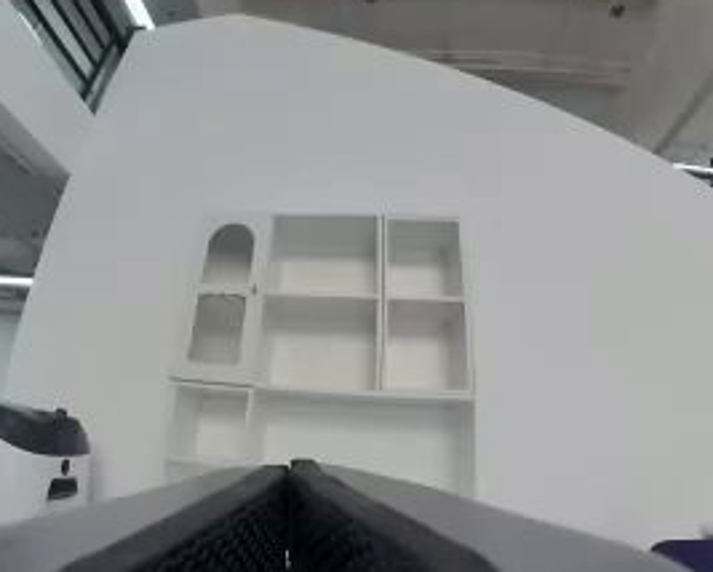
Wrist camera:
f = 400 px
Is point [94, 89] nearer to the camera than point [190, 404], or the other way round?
point [190, 404]
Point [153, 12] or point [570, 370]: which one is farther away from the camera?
point [153, 12]
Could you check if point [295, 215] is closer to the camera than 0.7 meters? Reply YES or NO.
NO
